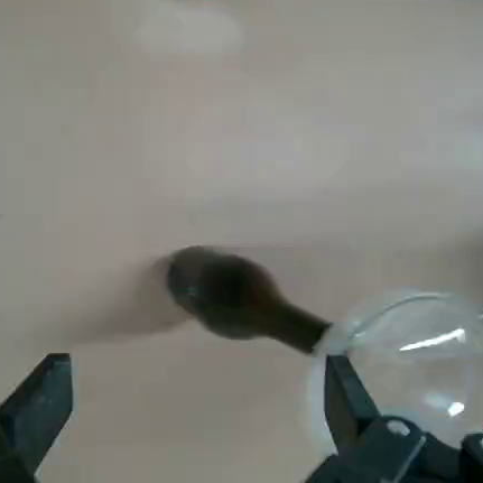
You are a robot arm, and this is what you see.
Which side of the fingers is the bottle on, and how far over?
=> Approximately 0.5 cm right.
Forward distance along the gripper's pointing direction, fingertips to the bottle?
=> 25.6 cm from the fingertips.
